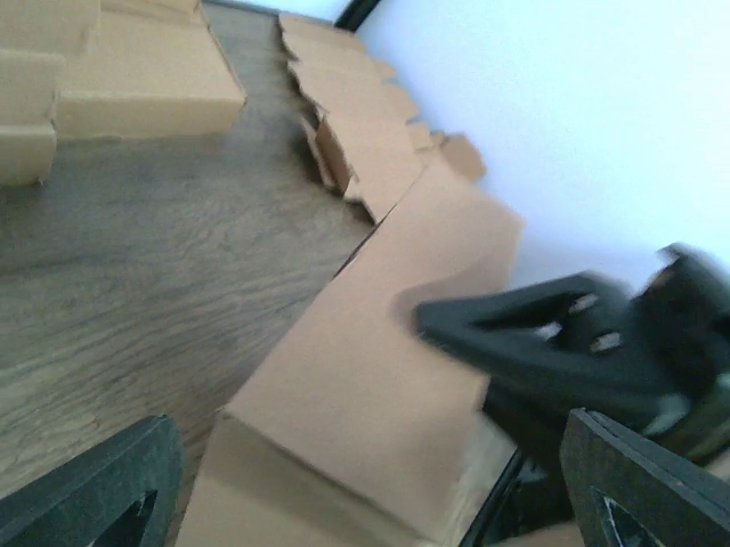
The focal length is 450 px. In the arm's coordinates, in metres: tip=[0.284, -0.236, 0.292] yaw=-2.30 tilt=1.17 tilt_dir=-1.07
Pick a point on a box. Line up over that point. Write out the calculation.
Box: pixel (338, 449)
Where the gripper would land: (309, 462)
Gap right in the image ≈ 0.007 m
Gap up in the image ≈ 0.004 m
Image right, in the arm's axes = (cos(yaw), sin(yaw)) = (cos(-2.30), sin(-2.30)) = (-0.666, -0.746)
Image up, in the arm's axes = (-sin(yaw), cos(yaw)) = (0.746, -0.666)
Move = gap right * image right + gap up * image up = 0.007 * (-0.666, -0.746) + 0.004 * (0.746, -0.666) = (-0.002, -0.008) m
Goal = tip + move = (0.284, -0.236) + (-0.002, -0.008) = (0.282, -0.244) m
Length of the move = sqrt((-0.002)^2 + (-0.008)^2) = 0.008 m
Lined up to begin with (within 0.02 m)? 0.008 < 0.02, so yes
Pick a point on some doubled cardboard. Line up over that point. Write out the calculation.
Doubled cardboard: pixel (26, 145)
Where the gripper would land: (309, 462)
Gap right in the image ≈ -0.123 m
Gap up in the image ≈ 0.223 m
Image right, in the arm's axes = (cos(yaw), sin(yaw)) = (cos(-2.30), sin(-2.30)) = (-0.666, -0.746)
Image up, in the arm's axes = (-sin(yaw), cos(yaw)) = (0.746, -0.666)
Move = gap right * image right + gap up * image up = -0.123 * (-0.666, -0.746) + 0.223 * (0.746, -0.666) = (0.248, -0.057) m
Goal = tip + move = (0.284, -0.236) + (0.248, -0.057) = (0.532, -0.293) m
Length of the move = sqrt(0.248^2 + (-0.057)^2) = 0.254 m
Lined up to begin with (within 0.02 m)? 0.254 >= 0.02, so no
